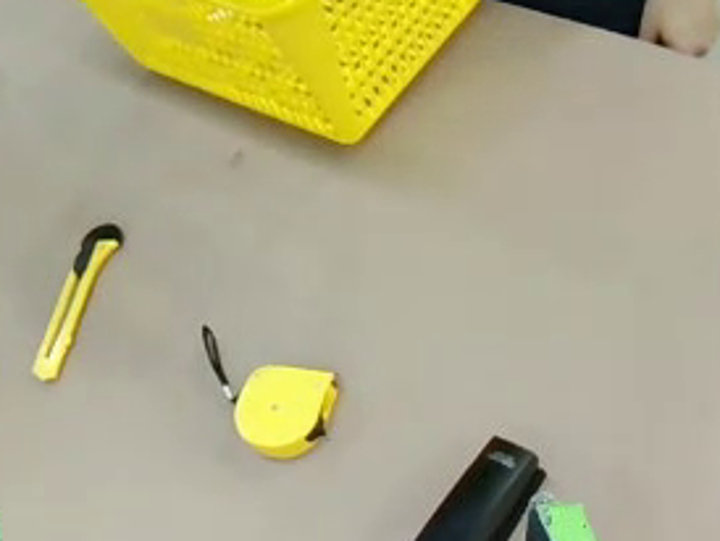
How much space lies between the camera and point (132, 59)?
0.903 m

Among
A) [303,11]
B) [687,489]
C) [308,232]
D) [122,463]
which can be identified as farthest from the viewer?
[308,232]

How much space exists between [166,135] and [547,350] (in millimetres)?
405

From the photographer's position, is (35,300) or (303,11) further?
(35,300)

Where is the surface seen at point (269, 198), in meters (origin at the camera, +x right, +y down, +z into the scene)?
(-0.070, -0.056, 0.738)

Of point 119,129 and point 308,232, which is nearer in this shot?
point 308,232

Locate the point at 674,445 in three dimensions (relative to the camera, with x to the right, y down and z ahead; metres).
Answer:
(0.184, 0.102, 0.531)

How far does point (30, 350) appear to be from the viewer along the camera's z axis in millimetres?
722

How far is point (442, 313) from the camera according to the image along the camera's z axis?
630 millimetres

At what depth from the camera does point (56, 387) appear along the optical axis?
0.692 metres

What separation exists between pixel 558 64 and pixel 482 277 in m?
0.203

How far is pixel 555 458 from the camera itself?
55.0 centimetres

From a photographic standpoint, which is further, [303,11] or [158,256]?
[158,256]

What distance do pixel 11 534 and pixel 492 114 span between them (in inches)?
18.63

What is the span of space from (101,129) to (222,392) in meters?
0.331

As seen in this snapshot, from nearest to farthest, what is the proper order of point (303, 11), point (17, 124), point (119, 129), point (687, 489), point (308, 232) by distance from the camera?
1. point (687, 489)
2. point (303, 11)
3. point (308, 232)
4. point (119, 129)
5. point (17, 124)

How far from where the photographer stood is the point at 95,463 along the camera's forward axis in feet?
2.108

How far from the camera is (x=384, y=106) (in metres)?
0.732

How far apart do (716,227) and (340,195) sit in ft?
0.912

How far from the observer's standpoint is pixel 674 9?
2.872ft

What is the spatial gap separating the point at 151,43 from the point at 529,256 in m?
0.383

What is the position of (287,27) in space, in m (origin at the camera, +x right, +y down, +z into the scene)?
(-0.045, -0.158, 0.603)

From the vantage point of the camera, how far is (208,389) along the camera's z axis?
65.1 centimetres
